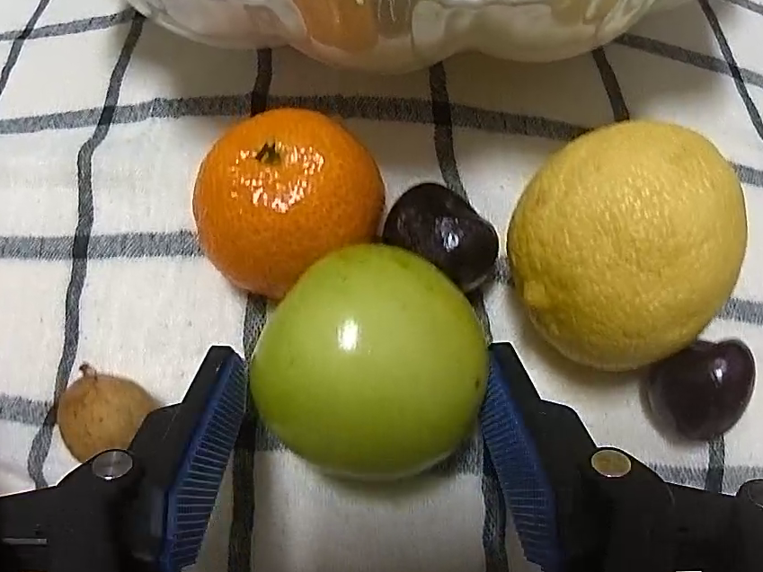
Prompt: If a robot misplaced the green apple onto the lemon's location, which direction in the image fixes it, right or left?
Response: left

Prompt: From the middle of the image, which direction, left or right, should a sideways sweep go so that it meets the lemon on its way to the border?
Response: right

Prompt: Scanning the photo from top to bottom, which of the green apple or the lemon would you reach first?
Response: the lemon

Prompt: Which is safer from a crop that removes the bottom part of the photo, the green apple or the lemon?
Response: the lemon

